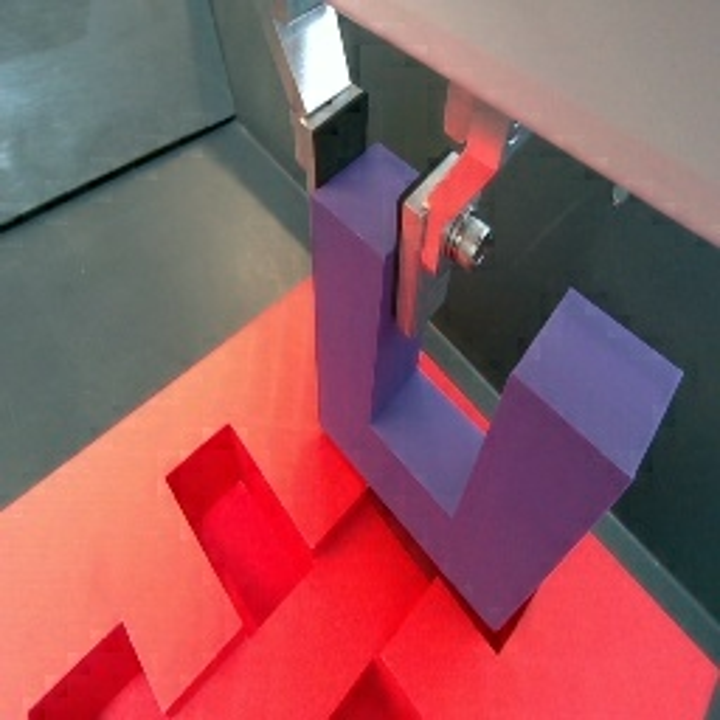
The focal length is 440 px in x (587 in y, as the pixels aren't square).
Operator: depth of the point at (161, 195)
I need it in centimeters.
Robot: 36.3
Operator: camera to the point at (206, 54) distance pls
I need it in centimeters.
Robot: 40.7
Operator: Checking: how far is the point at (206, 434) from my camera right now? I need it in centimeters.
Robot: 20.6
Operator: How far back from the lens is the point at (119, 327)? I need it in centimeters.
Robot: 29.7
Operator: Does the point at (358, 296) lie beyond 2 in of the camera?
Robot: Yes.
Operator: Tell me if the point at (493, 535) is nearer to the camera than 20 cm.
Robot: Yes.
